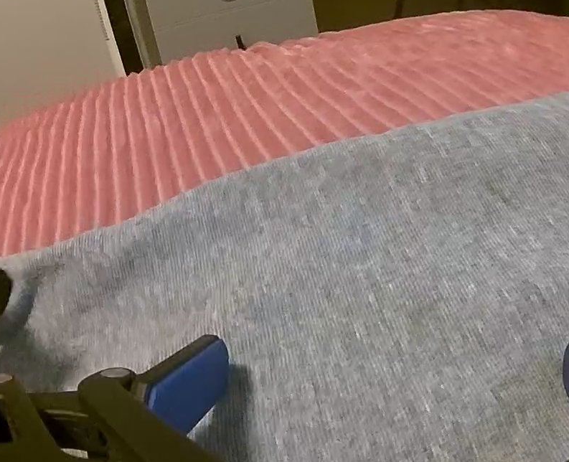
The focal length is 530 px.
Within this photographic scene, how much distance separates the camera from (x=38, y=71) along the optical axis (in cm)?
164.6

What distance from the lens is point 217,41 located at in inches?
50.42

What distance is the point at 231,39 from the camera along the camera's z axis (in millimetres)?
1284

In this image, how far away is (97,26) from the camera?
1.601m

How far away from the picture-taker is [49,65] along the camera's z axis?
164.3cm

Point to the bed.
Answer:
(257, 110)
